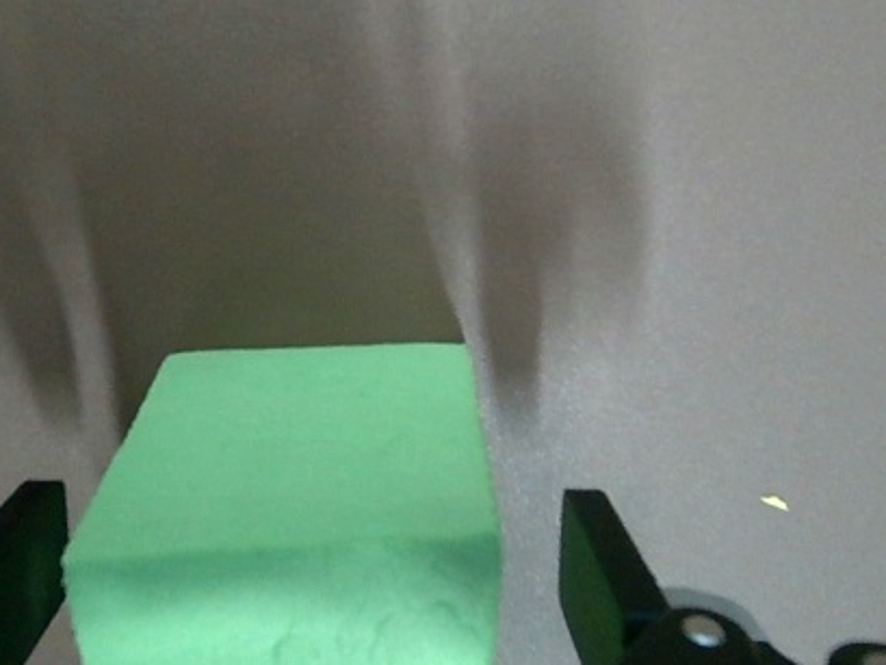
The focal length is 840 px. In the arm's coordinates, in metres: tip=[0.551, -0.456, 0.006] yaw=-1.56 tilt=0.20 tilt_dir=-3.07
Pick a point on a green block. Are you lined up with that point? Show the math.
Green block: pixel (282, 562)
Spot straight below the gripper: (318, 492)
Error right in the picture ~ -0.001 m
Error up in the picture ~ 0.032 m, after correcting for the viewing angle (in raw pixels, the point is below the landing spot)
Picture right, in the arm's axes = (cos(yaw), sin(yaw)) = (cos(-1.56), sin(-1.56)) = (0.011, -1.000)
Picture up, in the arm's axes = (-sin(yaw), cos(yaw)) = (1.000, 0.011)
Move = error right * picture right + error up * picture up = -0.001 * (0.011, -1.000) + 0.032 * (1.000, 0.011) = (0.032, 0.001) m
New position = tip + move = (0.551, -0.456) + (0.032, 0.001) = (0.583, -0.455) m
Distance to move = sqrt(0.032**2 + 0.001**2) = 0.032 m
Lined up (within 0.02 m)? 0.032 >= 0.02, so no
